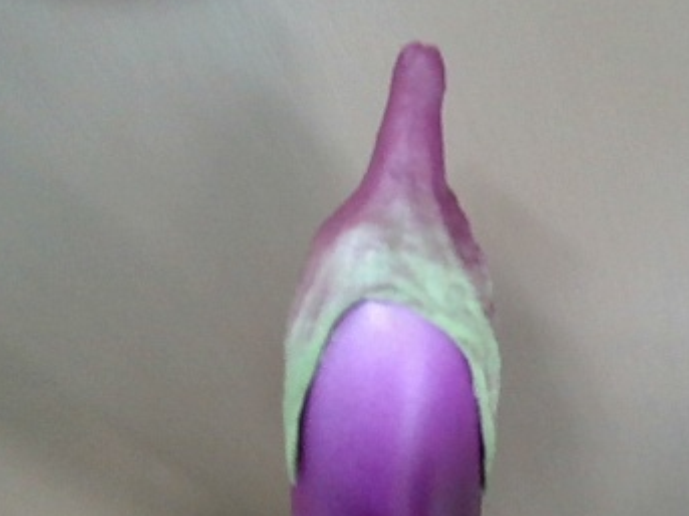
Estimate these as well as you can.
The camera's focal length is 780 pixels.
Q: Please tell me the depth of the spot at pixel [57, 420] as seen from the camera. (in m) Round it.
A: The range from the camera to the spot at pixel [57, 420] is 0.21 m.
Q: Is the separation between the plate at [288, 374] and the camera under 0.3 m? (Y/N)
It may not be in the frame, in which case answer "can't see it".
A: can't see it
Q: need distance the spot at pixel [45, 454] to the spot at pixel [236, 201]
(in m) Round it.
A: Between the spot at pixel [45, 454] and the spot at pixel [236, 201], the distance is 0.09 m.
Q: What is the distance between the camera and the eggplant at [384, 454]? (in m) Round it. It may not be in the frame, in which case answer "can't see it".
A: The estimated depth of the eggplant at [384, 454] from the camera is 0.11 m.
